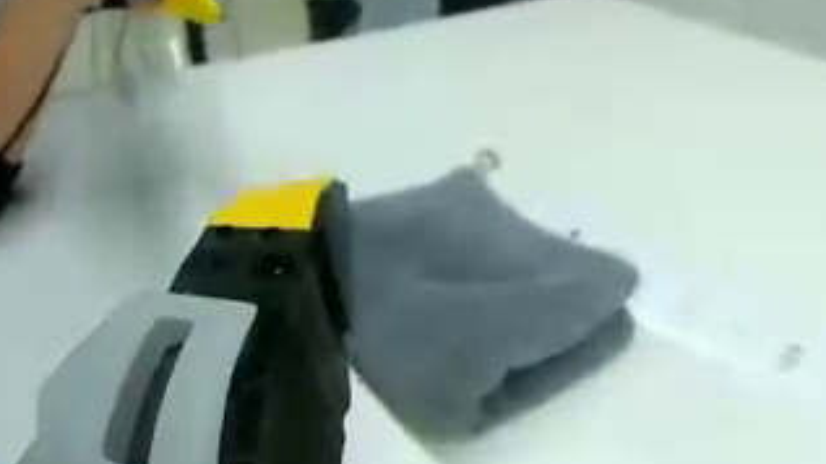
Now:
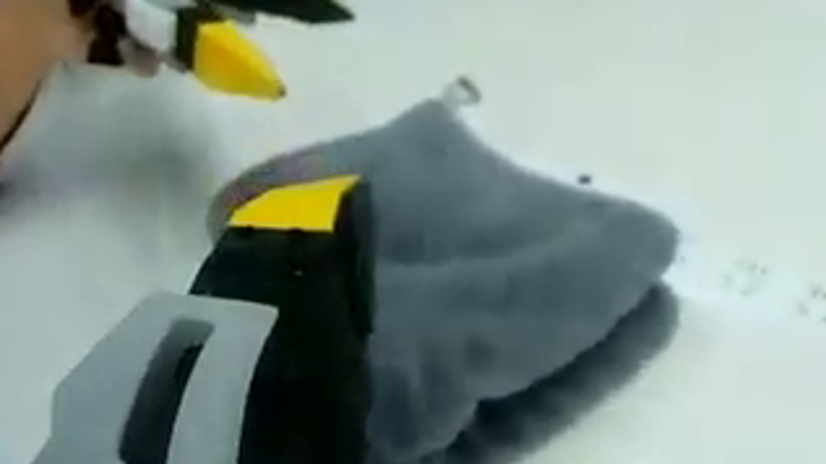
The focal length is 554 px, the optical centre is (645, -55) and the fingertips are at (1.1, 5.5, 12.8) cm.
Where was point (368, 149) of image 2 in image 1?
[409, 202]
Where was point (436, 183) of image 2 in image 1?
[457, 226]
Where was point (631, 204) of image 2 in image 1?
[610, 254]
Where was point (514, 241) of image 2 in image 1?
[506, 269]
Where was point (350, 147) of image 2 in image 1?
[393, 199]
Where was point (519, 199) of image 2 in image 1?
[516, 239]
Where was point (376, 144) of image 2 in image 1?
[416, 198]
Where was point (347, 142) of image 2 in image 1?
[392, 196]
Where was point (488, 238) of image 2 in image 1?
[487, 266]
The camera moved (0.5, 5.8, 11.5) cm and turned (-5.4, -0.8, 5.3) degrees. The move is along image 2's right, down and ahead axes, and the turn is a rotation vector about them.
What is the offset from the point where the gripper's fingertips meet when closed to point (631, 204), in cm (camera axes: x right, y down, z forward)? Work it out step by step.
Match in image 1: (610, 254)
Lens distortion: too large to triangulate
Depth ~ 23.7 cm
Right of the camera ~ -0.6 cm
Down from the camera ~ 12.0 cm
From the fingertips = (right, down, depth) - fingertips = (-0.6, 12.0, 23.7) - (1.1, 5.5, 12.8) = (-1.7, 6.5, 10.9) cm
If I closed now, would that point be between the fingertips? no
